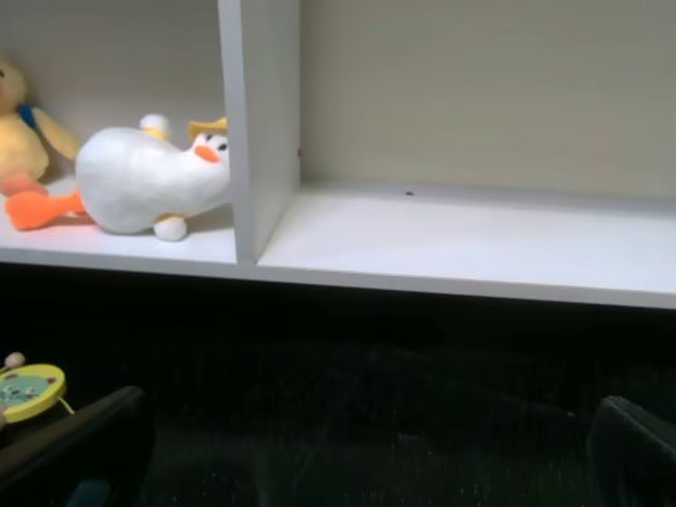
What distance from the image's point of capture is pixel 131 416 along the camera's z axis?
91 mm

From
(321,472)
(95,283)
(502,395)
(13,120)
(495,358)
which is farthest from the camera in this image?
(95,283)

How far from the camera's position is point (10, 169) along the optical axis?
406 mm

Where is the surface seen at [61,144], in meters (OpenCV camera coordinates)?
(-0.254, -0.101, 0.445)

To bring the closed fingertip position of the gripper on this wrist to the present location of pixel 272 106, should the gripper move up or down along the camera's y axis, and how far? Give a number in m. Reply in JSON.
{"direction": "up", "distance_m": 0.137}

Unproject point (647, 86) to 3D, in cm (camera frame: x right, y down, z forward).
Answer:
(29.0, -15.7, 41.1)

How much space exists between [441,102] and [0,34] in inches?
15.86

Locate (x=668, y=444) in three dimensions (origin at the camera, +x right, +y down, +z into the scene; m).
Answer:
(0.054, 0.031, 0.071)

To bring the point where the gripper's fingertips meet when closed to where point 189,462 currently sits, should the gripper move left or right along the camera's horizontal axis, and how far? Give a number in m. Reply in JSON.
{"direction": "left", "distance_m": 0.098}

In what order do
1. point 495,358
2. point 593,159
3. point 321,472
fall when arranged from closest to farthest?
1. point 321,472
2. point 495,358
3. point 593,159

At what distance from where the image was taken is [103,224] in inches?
13.59

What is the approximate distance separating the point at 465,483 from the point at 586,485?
0.246 feet

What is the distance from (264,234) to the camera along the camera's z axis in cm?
33.3

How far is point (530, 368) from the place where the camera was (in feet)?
1.173

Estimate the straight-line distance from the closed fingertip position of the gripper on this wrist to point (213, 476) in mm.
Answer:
222

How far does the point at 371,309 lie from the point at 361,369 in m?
0.083

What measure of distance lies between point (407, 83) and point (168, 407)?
1.123ft

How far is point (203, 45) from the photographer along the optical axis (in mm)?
423

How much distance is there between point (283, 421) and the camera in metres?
0.315

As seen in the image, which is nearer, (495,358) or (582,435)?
(582,435)

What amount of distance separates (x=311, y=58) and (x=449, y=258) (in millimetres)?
237

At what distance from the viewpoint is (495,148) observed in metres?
0.453

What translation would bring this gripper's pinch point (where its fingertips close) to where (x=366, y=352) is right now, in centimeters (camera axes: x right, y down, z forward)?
(1.7, 5.0, 27.9)

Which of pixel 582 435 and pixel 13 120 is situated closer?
pixel 582 435

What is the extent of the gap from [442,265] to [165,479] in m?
0.220

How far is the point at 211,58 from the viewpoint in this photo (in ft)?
1.403
